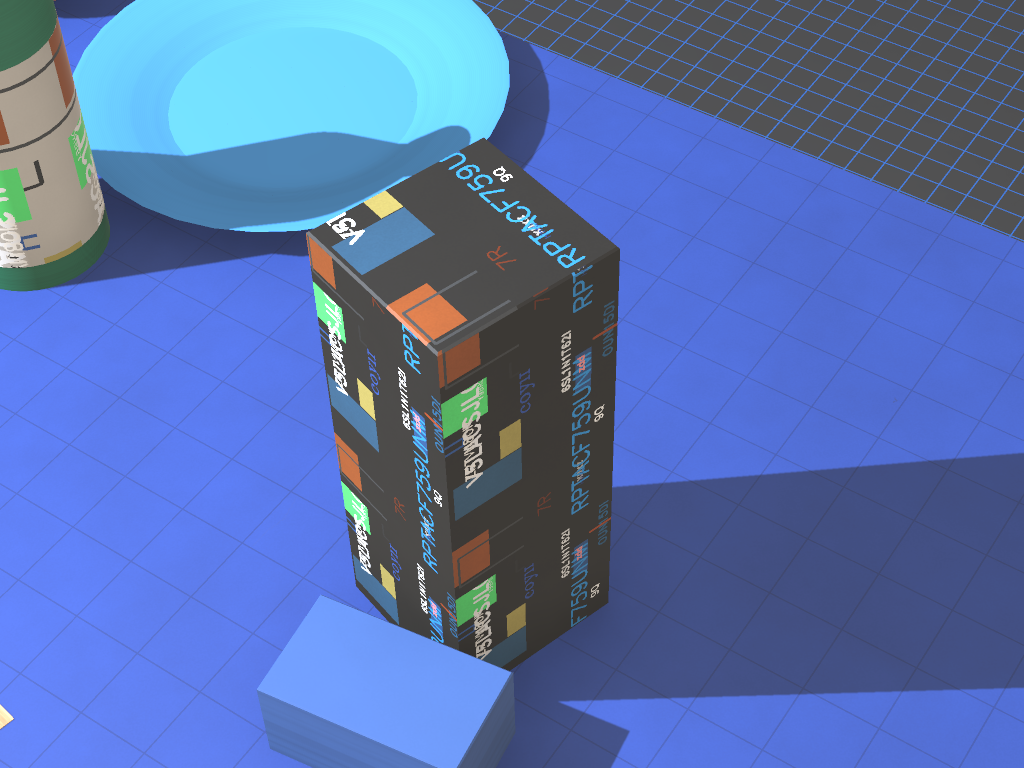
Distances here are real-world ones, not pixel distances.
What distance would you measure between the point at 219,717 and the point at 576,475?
0.167m

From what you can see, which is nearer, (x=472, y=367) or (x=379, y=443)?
(x=472, y=367)

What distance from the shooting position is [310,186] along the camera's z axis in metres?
0.872

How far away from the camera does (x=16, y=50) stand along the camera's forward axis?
0.745 m

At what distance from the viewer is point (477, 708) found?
0.637 metres

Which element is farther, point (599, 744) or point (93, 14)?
point (93, 14)

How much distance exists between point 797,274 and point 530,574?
0.242 metres

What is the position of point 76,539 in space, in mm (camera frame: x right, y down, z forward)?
(-175, 63, 741)

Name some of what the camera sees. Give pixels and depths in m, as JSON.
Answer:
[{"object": "plate", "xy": [284, 103], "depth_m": 0.913}, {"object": "block", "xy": [383, 697], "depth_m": 0.641}]

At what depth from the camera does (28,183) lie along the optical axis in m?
0.791

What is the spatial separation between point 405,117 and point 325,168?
0.052 meters

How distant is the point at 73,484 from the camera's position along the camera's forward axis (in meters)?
0.760

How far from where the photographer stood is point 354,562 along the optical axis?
708 mm

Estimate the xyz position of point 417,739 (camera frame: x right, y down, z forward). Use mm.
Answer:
(-32, 122, 629)

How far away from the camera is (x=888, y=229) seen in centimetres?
85.1

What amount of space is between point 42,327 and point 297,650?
0.800ft

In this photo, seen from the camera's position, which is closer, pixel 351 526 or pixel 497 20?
pixel 351 526

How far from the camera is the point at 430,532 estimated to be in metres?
0.622
